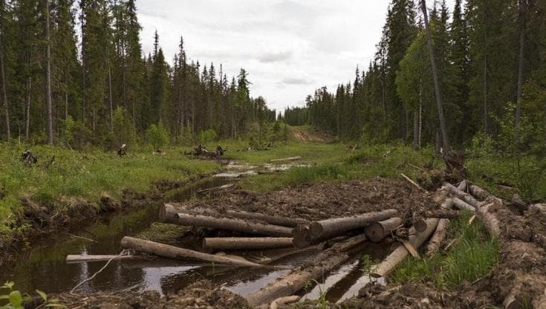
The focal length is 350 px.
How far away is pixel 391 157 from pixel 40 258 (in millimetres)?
19646

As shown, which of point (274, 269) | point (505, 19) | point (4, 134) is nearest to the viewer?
point (274, 269)

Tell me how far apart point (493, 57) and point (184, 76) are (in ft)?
144

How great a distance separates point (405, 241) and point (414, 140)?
27.6 metres

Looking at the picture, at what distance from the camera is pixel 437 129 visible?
34438 mm

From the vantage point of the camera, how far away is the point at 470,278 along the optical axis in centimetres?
544

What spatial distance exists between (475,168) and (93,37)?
3251 cm

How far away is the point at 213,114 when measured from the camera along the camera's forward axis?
7850 cm

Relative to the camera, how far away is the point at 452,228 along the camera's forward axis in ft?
30.2

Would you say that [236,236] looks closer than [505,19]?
Yes

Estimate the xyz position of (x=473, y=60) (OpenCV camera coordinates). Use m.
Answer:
(18.87, -8.84, 33.31)

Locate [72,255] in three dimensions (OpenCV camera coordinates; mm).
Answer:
(-4735, 2376, 8359)

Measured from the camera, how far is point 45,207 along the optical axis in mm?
10930

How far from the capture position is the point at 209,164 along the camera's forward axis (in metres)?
27.4

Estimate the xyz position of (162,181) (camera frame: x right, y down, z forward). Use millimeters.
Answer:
(-5890, 1443, 18844)

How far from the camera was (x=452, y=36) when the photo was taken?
34719 millimetres

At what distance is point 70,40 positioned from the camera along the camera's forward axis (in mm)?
31516

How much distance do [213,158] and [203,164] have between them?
323 inches

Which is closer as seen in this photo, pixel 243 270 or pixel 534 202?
pixel 243 270

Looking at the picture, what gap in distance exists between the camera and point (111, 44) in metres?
34.5

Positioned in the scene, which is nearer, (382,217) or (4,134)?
(382,217)

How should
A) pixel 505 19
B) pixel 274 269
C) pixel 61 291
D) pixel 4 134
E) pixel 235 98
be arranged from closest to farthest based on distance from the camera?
pixel 61 291 < pixel 274 269 < pixel 505 19 < pixel 4 134 < pixel 235 98

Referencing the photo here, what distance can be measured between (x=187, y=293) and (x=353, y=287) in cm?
335
